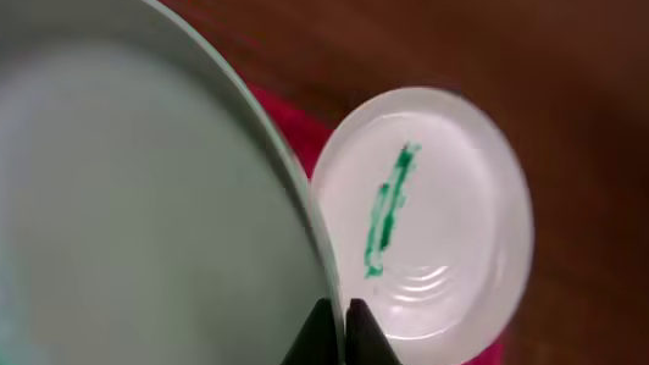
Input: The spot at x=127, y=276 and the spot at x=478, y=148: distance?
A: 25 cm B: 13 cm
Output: A
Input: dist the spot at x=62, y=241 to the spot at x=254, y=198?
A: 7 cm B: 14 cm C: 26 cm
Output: A
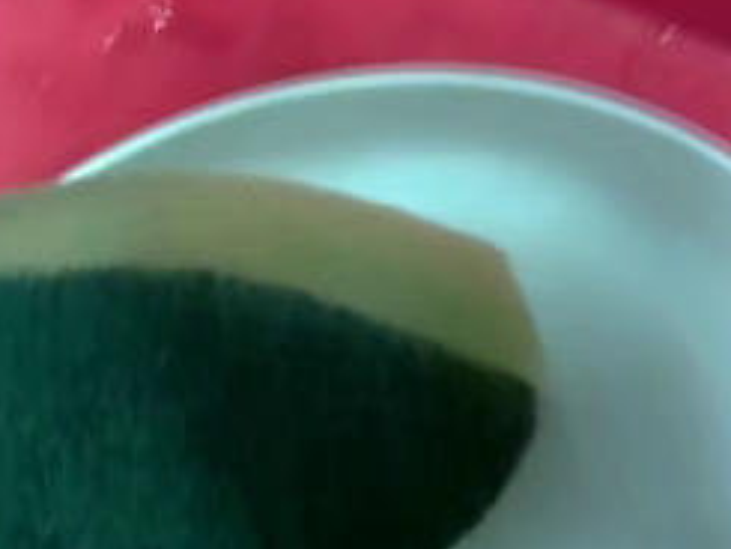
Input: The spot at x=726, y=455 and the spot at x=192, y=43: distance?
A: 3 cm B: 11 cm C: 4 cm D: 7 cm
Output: B
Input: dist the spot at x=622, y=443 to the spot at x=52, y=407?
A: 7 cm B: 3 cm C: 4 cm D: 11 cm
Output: D
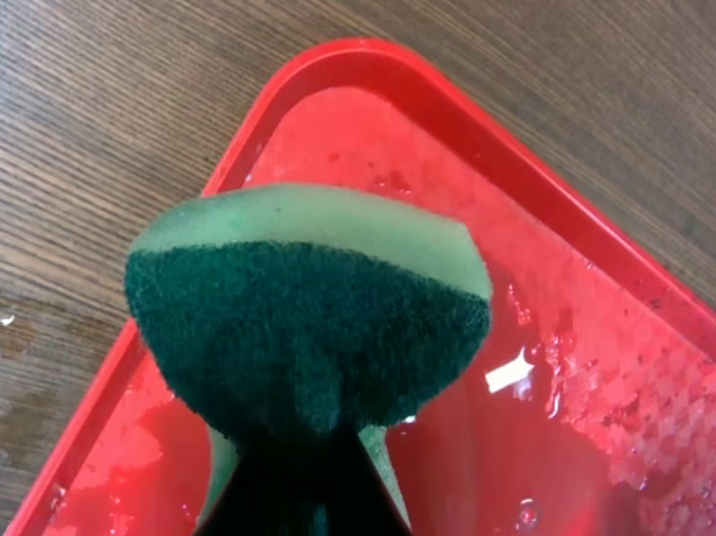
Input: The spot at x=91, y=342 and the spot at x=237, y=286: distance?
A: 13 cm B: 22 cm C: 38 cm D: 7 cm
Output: A
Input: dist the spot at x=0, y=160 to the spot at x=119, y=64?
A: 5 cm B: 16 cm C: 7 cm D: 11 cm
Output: A
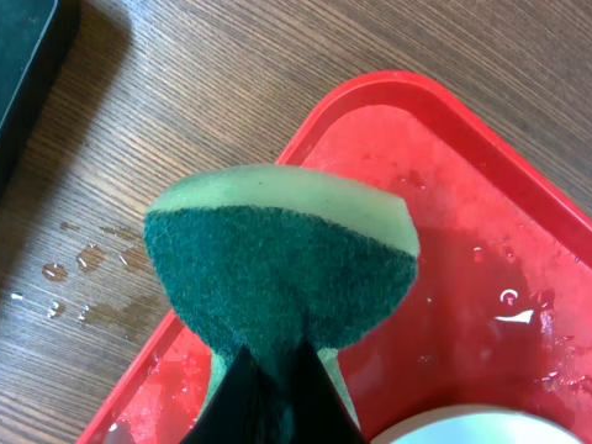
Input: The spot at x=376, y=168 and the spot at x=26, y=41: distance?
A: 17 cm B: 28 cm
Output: A
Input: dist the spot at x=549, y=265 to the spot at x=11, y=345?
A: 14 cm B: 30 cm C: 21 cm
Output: B
